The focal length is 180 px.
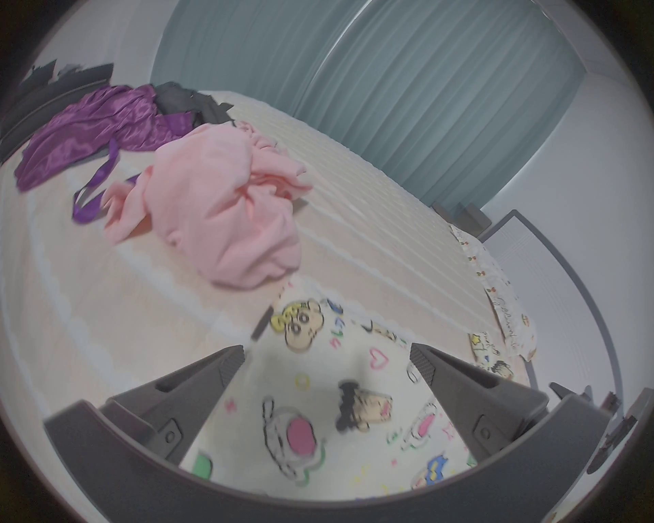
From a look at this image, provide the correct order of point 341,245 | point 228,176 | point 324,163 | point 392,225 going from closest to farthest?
point 228,176 < point 341,245 < point 392,225 < point 324,163

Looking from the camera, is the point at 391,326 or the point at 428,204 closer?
the point at 391,326

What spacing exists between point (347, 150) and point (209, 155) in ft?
2.95

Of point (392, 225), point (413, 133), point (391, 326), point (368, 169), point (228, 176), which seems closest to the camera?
point (228, 176)

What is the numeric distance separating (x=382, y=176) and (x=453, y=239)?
489 mm

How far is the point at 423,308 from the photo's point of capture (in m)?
0.26

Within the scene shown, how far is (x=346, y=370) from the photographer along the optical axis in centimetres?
13.3

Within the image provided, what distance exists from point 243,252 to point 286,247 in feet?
0.12

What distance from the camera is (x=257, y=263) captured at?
129 mm

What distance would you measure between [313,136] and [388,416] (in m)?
0.89

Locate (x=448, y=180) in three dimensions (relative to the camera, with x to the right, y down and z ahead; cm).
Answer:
(96.2, -64.0, 114.0)

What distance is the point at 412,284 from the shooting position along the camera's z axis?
28.9cm

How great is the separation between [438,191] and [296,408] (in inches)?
63.08

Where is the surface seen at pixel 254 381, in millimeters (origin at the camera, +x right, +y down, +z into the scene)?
(-48, 81, 99)

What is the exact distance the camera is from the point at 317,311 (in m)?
0.16

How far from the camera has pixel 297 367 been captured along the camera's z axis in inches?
4.66

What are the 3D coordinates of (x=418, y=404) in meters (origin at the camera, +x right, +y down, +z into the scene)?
(0.096, 0.148, 0.138)

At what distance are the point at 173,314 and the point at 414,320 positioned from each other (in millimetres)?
276

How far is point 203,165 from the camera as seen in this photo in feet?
0.35

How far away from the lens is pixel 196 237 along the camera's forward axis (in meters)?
0.11

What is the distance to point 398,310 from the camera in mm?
228

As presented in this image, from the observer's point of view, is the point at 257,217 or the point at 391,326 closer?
the point at 257,217

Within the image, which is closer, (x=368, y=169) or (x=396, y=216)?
(x=396, y=216)
